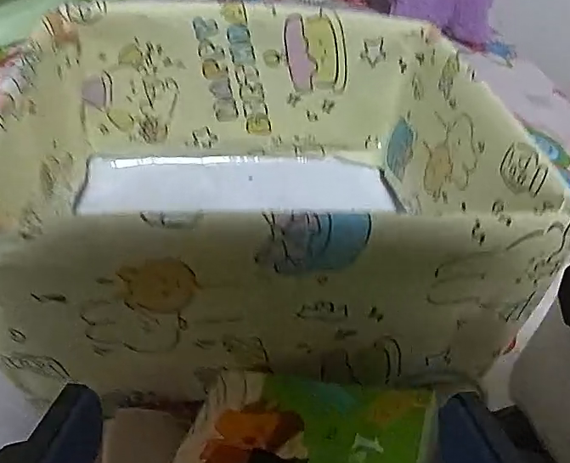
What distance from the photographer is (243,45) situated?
0.242 m

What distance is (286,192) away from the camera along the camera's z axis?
27.4 centimetres

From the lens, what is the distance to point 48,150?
0.198m

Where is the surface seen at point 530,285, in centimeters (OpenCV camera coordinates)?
(8.4, 1.8, 16.5)

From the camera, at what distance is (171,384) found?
0.170m

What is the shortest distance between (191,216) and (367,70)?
172 mm

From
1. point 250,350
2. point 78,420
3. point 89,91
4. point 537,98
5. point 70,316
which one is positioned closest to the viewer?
point 78,420

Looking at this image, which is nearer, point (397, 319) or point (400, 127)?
point (397, 319)

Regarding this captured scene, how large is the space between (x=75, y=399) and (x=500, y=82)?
0.466 metres

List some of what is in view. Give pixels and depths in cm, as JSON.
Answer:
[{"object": "yellow box", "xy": [262, 288], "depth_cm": 14.0}, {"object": "tissue pack", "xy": [321, 457], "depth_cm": 14.6}]

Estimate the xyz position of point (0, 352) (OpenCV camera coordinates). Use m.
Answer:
(-0.090, 0.037, 0.144)

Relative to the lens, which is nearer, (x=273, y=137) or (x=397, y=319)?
(x=397, y=319)

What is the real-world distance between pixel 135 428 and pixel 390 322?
0.093 metres

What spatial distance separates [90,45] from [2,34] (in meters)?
0.247

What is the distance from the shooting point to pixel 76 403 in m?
0.096

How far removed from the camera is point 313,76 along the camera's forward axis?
0.256 m

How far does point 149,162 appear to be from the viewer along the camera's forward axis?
0.272 meters

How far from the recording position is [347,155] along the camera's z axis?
0.964ft
